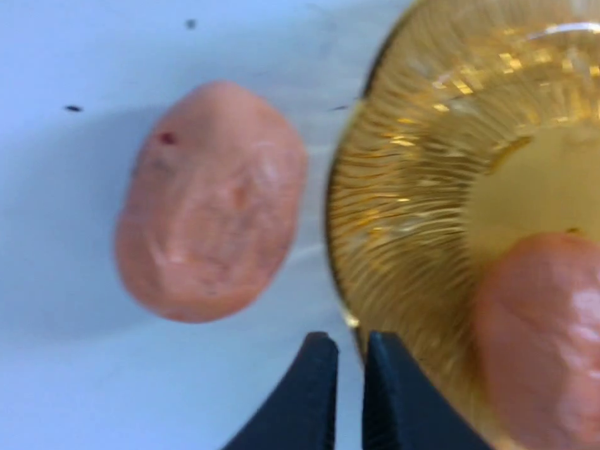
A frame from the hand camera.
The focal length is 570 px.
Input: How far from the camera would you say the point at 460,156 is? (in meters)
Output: Approx. 0.262m
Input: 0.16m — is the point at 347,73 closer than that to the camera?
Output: No
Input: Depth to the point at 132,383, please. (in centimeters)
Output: Approx. 25.6cm
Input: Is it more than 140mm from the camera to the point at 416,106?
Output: Yes
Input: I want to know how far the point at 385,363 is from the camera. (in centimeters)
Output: Approx. 9.8cm
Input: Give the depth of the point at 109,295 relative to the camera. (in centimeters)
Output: Approx. 25.5cm
